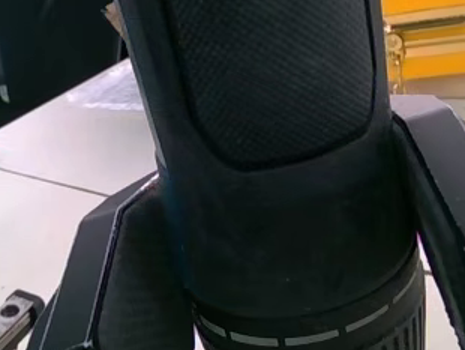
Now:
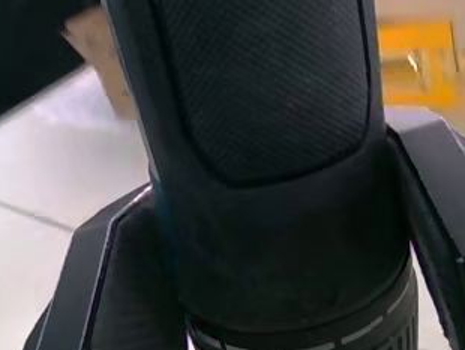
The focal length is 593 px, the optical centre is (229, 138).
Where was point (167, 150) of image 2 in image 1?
on the gripper
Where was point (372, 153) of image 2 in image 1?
on the gripper
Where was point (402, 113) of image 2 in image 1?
on the gripper
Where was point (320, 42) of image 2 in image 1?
on the gripper
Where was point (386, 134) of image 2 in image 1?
on the gripper
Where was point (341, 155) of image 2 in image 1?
on the gripper
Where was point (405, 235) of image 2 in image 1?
on the gripper
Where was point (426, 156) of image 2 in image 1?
on the gripper
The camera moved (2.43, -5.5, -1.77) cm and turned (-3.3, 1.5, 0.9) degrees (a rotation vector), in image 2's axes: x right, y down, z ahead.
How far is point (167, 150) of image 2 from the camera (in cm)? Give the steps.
In image 1: it moves with the camera, so can't triangulate
Estimated depth ≈ 7.2 cm
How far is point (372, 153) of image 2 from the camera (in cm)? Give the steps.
In image 1: it moves with the camera, so can't triangulate
Estimated depth ≈ 7.4 cm
